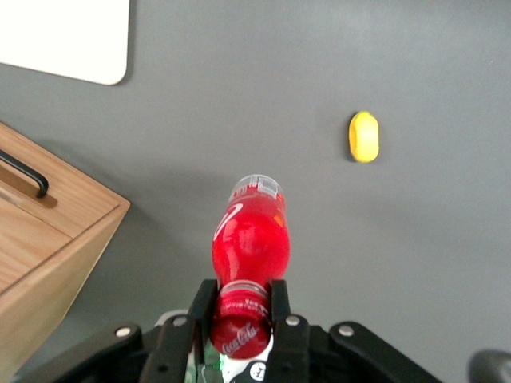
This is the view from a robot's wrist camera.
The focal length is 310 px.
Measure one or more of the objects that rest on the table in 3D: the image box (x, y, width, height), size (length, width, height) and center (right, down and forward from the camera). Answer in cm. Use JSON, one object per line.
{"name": "yellow oval object", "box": [349, 111, 30, 52], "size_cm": [8.1, 4.3, 4.9], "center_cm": [18.1, -9.4, 52.3]}

